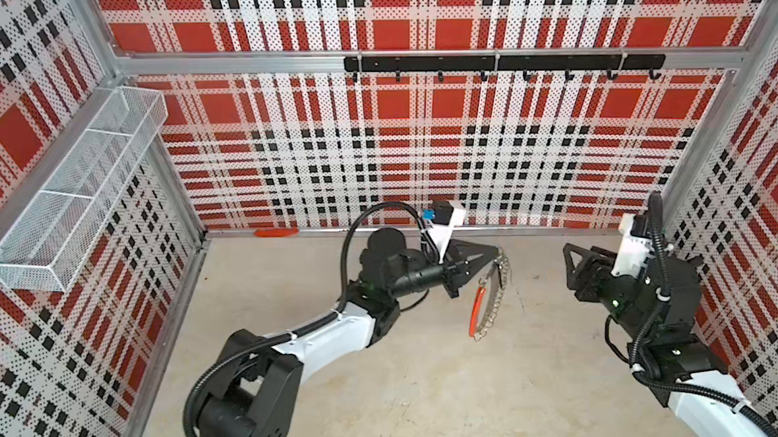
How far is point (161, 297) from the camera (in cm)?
113.4
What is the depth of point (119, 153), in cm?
78.3
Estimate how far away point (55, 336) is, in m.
0.783
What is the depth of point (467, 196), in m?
1.244
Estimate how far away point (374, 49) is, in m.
0.926
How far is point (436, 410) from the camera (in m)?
0.936
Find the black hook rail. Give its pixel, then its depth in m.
(525, 63), 0.904 m
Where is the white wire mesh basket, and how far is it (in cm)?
(48, 244), 70.3 cm
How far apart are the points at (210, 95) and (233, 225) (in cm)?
37.9
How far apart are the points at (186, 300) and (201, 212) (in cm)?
25.1
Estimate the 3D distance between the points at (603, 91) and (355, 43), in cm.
51.6
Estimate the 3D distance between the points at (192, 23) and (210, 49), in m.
0.049
